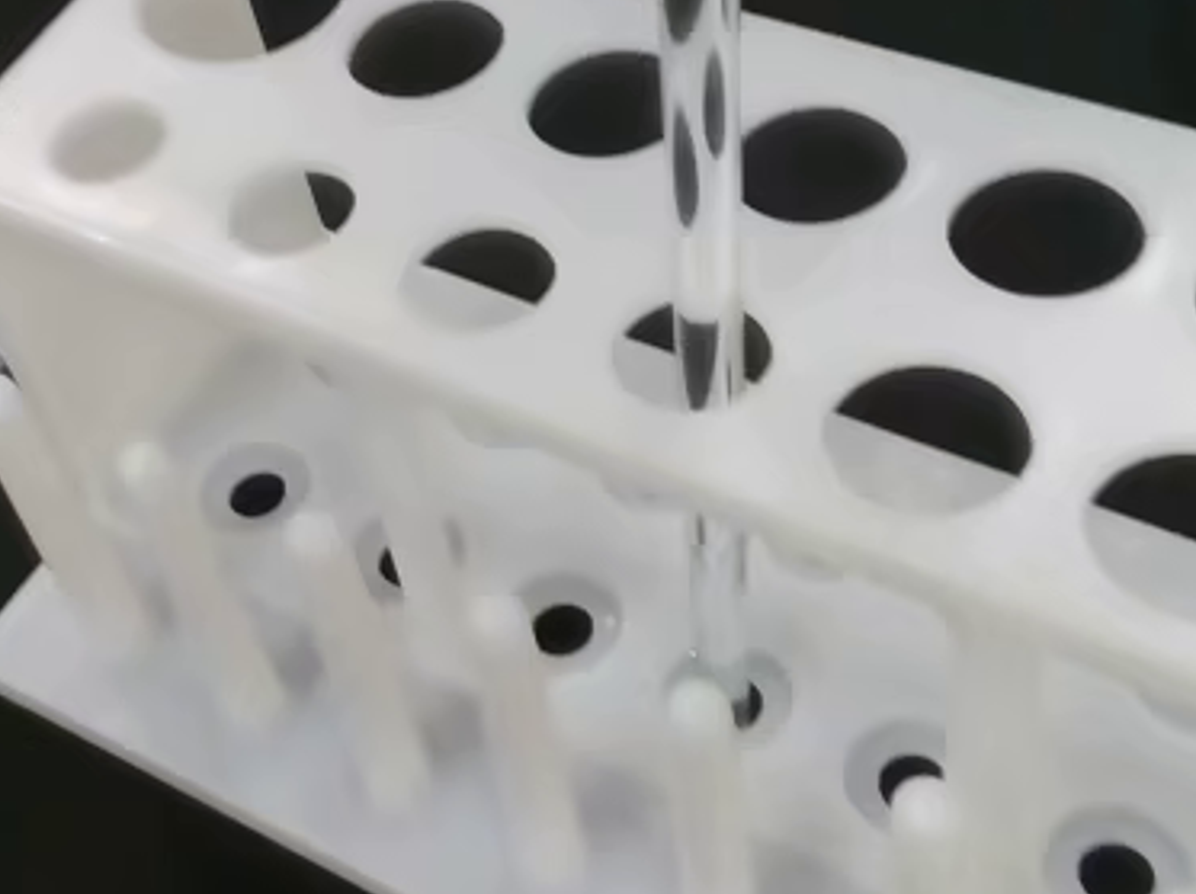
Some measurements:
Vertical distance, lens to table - 26.4cm
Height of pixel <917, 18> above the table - 0.0cm
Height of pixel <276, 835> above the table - 0.0cm
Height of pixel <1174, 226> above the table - 8.9cm
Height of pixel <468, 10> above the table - 8.6cm
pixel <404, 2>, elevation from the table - 8.7cm
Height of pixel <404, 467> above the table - 6.2cm
